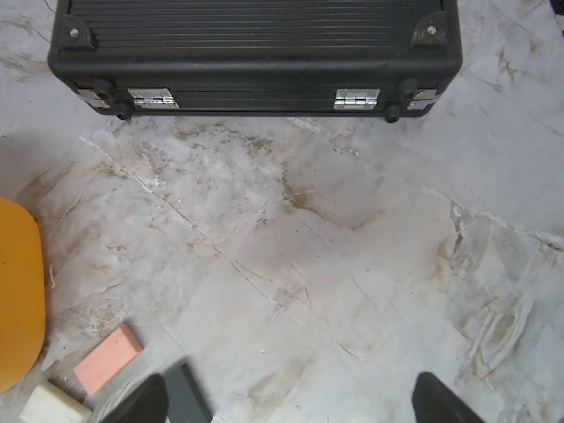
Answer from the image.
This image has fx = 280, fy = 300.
Compared with the jaws, the pink eraser at pixel (118, 349) is off to the left.
Compared with the jaws, the black latched case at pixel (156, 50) is off to the left.
Compared with the jaws, the dark eraser at pixel (189, 416) is off to the left.
